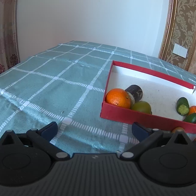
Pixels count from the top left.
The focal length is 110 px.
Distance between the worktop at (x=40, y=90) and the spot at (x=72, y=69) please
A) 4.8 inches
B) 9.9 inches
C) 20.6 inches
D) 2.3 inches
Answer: A) 4.8 inches
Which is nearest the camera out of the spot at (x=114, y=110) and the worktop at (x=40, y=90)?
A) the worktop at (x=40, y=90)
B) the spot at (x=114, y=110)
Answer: B) the spot at (x=114, y=110)
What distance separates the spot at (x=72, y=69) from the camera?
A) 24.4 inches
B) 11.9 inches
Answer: B) 11.9 inches
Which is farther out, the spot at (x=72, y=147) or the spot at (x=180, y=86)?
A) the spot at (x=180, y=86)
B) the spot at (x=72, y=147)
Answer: A) the spot at (x=180, y=86)
